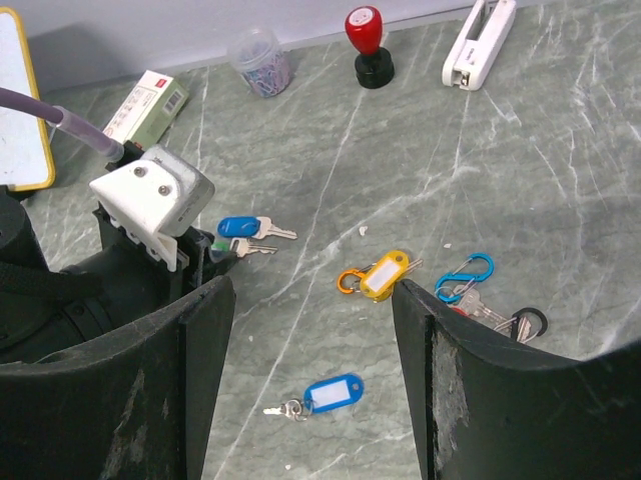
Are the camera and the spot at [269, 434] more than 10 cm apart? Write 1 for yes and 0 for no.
1

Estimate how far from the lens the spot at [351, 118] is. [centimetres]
The camera is 42.1 cm from the spot at [351, 118].

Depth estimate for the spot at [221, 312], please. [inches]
5.3 in.

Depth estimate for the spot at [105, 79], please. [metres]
0.607 m, roughly.

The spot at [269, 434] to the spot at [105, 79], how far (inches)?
Best guess: 22.9 in.

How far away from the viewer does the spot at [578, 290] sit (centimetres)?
Roughly 29.2 cm.

